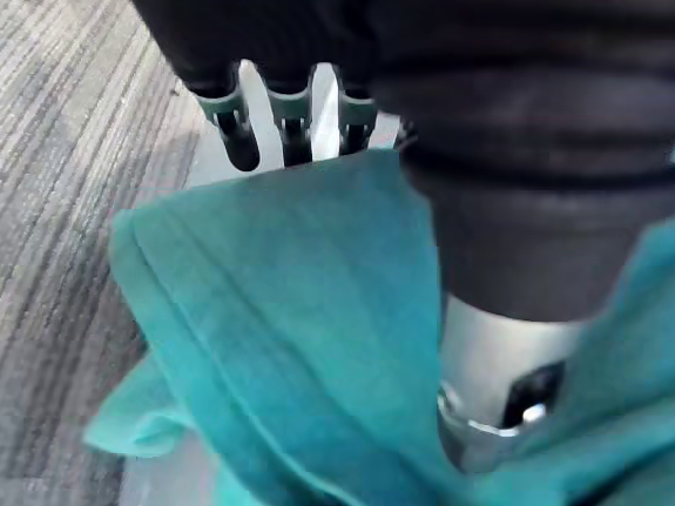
The distance from the camera to the spot at pixel x=195, y=144 comes out to 31 cm.
The Euclidean distance from the spot at pixel x=268, y=202 to the spot at pixel x=251, y=20 measures 9 cm.
Of the two, the spot at pixel x=304, y=47 and the spot at pixel x=245, y=277, the farther is the spot at pixel x=245, y=277.
The range from the camera to the spot at pixel x=588, y=434 is 11 cm.
From where the picture was taken, the spot at pixel x=251, y=20 is about 6 cm away.
